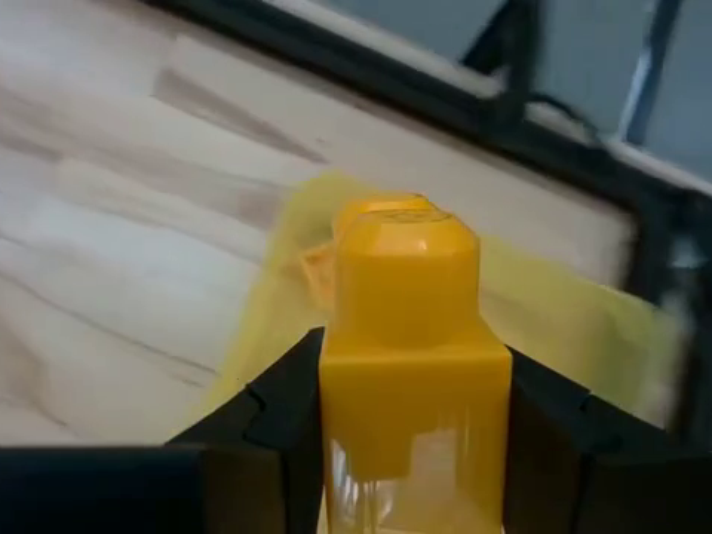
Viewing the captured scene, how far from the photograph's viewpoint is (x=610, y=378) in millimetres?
282

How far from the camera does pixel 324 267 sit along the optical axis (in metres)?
0.262

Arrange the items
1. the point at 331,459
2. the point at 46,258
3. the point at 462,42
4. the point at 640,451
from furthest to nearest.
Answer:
the point at 462,42, the point at 46,258, the point at 331,459, the point at 640,451

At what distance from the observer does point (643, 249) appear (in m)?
0.289

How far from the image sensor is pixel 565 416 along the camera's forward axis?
0.067 m

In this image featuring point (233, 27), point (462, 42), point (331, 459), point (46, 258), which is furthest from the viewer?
point (462, 42)

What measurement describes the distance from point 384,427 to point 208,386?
0.624ft

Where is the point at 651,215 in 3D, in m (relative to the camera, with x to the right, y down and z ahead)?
(0.176, -0.030, 0.284)

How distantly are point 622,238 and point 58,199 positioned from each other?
323 millimetres

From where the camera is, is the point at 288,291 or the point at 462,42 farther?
the point at 462,42

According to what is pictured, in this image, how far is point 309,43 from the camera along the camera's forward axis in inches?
10.30

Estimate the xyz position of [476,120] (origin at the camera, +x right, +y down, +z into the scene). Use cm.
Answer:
(6.8, -8.3, 27.3)

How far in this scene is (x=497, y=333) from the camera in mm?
274

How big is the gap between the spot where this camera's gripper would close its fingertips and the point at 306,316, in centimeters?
15.6

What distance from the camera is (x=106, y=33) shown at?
0.854 feet

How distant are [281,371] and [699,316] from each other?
30.6 centimetres

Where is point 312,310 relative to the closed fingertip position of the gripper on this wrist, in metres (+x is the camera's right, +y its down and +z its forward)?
(-0.034, 0.005, 0.152)

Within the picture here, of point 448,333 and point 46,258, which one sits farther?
point 46,258

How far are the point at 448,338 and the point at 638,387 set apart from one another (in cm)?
26.5

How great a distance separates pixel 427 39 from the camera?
29.0cm

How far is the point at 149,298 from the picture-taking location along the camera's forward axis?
247 millimetres

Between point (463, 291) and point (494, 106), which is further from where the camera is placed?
point (494, 106)

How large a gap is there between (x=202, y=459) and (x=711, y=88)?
37.18 inches

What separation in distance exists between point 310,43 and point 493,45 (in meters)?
0.117

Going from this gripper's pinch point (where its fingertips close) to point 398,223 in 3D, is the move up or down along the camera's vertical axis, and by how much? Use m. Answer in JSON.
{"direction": "up", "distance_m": 0.027}

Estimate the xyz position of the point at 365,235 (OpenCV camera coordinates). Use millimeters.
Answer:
(2, -5, 82)

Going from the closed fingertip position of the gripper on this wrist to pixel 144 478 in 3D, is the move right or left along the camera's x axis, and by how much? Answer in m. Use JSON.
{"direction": "left", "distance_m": 0.026}
